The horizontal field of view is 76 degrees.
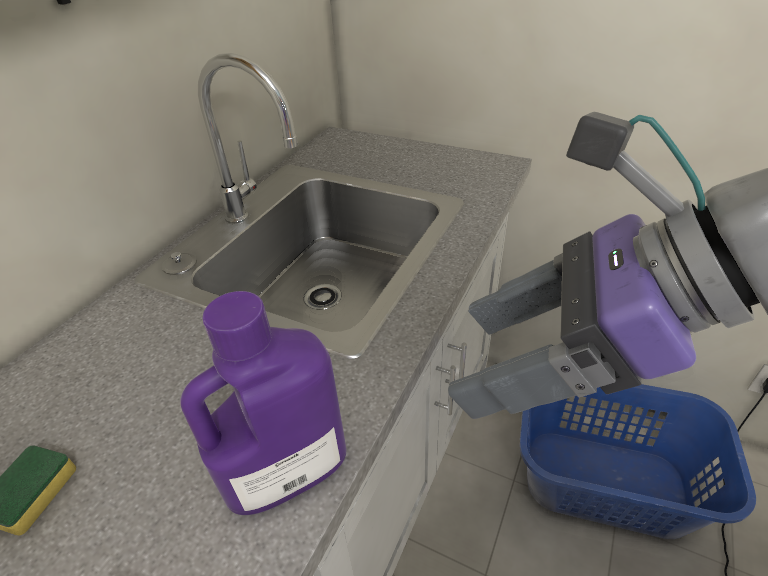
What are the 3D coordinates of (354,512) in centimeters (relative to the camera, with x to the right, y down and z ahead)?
(-4.8, 36.9, 80.2)

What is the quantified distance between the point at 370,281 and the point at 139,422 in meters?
0.621

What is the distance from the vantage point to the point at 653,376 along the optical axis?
25.5 cm

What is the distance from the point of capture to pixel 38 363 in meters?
0.806

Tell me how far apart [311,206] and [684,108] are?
92.3cm

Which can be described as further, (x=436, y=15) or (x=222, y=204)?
(x=436, y=15)

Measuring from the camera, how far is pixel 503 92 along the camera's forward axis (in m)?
1.292

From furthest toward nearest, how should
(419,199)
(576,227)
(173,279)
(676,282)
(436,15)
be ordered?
1. (576,227)
2. (436,15)
3. (419,199)
4. (173,279)
5. (676,282)

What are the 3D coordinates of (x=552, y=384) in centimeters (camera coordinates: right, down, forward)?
(9.5, 5.4, 27.4)

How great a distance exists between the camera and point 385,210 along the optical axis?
121.1 cm

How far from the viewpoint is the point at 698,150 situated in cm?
117.3

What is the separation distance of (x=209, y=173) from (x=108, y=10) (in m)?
0.364

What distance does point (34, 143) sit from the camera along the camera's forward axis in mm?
760

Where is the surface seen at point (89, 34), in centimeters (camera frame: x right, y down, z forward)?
(-47.8, -41.2, 79.3)

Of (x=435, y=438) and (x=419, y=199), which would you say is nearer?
(x=419, y=199)

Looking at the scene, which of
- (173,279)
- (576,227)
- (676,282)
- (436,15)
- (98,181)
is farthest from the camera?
(576,227)

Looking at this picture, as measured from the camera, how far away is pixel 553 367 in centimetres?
26.5

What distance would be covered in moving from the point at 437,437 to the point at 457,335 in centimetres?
29.1

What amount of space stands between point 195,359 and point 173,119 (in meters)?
0.505

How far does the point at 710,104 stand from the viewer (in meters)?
1.107

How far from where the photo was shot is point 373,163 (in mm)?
1303

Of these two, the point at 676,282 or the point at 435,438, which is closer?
the point at 676,282

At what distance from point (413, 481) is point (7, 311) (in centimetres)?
91.3
